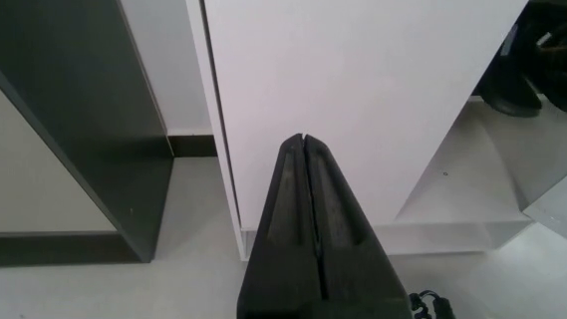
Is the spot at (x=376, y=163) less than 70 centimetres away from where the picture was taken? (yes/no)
Yes
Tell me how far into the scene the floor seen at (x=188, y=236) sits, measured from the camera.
Roughly 50.0 centimetres
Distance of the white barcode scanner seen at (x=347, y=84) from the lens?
Not visible
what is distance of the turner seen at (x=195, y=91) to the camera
Not in frame
